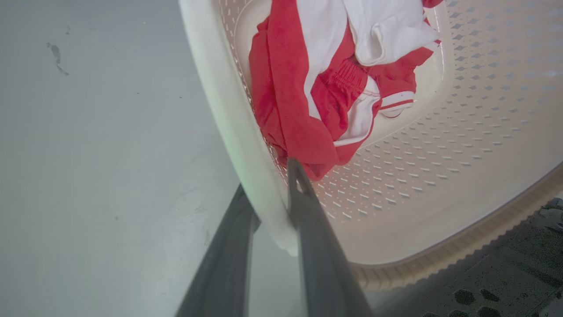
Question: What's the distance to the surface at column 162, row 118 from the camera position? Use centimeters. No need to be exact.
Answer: Approximately 25 cm

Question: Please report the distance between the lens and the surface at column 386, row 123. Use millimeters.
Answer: Approximately 287 mm

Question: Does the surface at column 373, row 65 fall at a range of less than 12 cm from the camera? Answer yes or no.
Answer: No

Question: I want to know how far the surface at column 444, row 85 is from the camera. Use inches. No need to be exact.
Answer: Approximately 12 in

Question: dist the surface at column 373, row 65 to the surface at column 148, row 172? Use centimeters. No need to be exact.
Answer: Approximately 29 cm

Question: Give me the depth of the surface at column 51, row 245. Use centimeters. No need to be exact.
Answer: Approximately 25 cm

